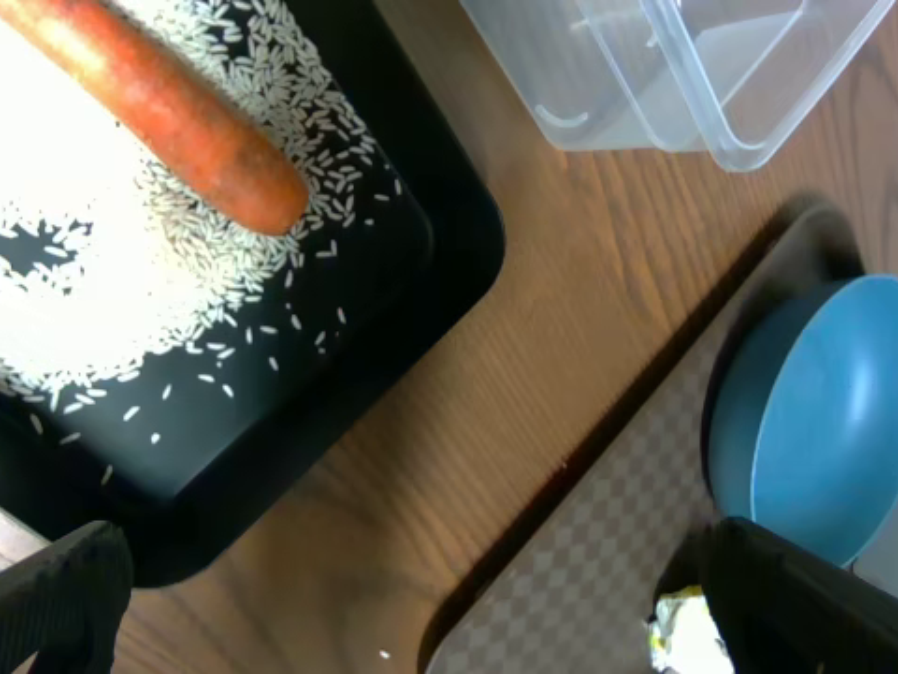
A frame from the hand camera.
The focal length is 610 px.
Which side would I find the black tray seen at 186,498 on relative to my fingers, left or right?
Left
Would the gripper have to move left or right to meet the pale blue bowl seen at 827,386?
Right
teleop check: sideways distance from claw to the carrot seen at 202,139? Give it in centimetres. Round it.
Left 7 centimeters
Robot self-check: advance 60 centimeters in gripper direction; still short of the pale blue bowl? Reply YES or NO.
NO
How far must the jaws travel forward to reach the level of the carrot? Give it in centimetres. Round it.
13 centimeters
